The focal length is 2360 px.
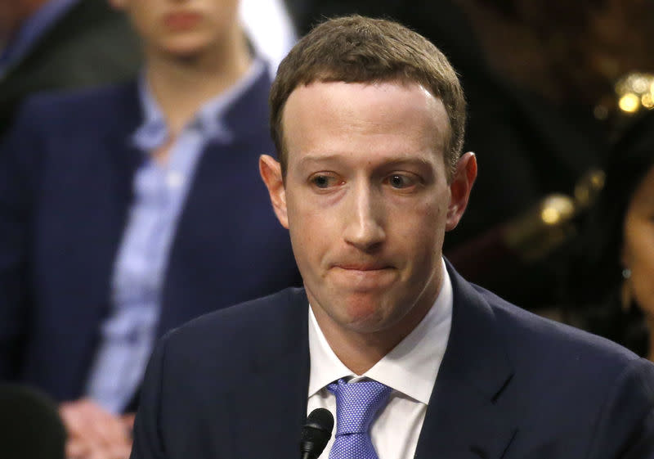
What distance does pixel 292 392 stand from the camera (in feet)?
11.5

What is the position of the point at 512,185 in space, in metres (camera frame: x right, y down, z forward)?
(0.60, -0.14, 7.61)

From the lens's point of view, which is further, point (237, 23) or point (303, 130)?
point (237, 23)

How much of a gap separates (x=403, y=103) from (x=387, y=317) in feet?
0.97

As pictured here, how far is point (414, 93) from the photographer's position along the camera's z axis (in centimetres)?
316

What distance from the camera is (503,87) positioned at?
7.93 meters

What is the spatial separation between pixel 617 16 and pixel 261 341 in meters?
4.23

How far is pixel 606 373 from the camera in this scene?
128 inches

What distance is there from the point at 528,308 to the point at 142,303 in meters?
1.37

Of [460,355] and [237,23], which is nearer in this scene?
[460,355]

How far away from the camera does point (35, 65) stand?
8008 mm

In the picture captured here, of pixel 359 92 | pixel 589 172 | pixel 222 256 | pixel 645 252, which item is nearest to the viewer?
pixel 359 92

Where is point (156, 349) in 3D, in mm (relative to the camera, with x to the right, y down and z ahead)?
(-271, 191, 3762)

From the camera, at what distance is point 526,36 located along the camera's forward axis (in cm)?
810

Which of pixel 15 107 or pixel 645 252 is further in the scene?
pixel 15 107

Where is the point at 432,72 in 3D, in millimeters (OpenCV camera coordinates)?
(142, -213, 3205)

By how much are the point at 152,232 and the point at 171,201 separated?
0.31ft

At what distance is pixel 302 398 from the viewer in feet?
11.4

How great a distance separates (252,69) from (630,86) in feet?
4.17

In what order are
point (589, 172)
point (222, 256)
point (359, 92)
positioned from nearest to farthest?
point (359, 92) → point (222, 256) → point (589, 172)

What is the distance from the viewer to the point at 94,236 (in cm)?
608

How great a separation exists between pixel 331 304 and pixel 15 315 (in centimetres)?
325

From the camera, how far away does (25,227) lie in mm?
6348
